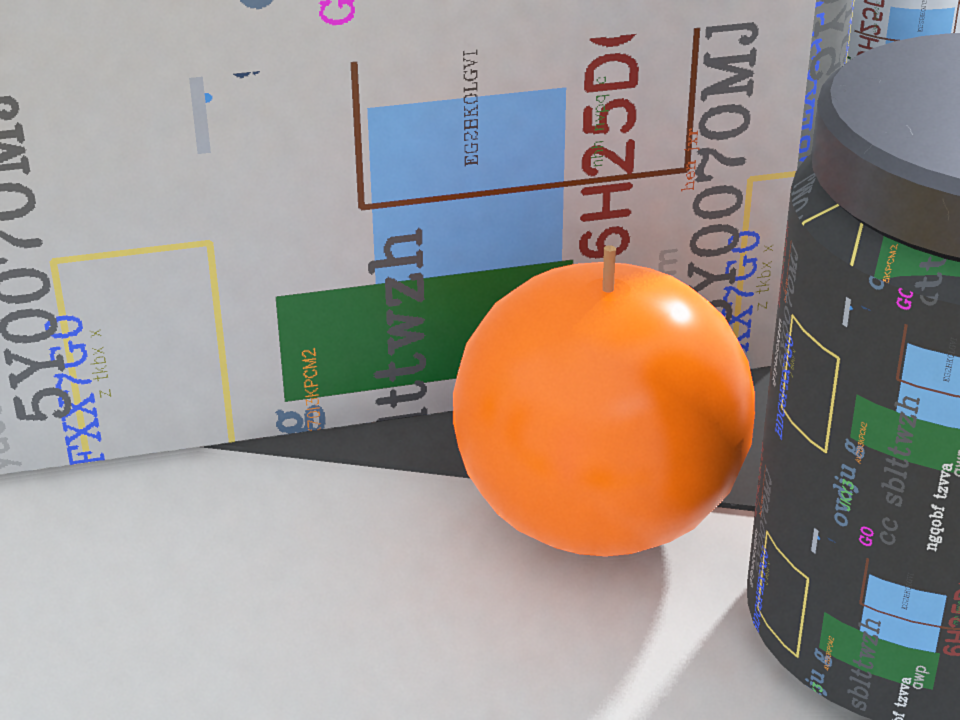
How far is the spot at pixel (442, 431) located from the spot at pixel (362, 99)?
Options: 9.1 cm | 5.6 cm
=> 9.1 cm
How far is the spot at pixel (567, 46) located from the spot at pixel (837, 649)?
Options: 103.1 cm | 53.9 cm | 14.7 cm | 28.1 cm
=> 14.7 cm
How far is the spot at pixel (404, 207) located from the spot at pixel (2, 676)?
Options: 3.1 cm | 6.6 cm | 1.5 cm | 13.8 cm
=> 13.8 cm
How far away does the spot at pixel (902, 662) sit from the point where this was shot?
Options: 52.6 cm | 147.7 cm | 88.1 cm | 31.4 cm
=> 31.4 cm
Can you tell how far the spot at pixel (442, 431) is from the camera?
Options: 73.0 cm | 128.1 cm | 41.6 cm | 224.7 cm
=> 41.6 cm
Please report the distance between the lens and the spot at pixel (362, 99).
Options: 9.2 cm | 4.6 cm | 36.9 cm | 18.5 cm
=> 36.9 cm
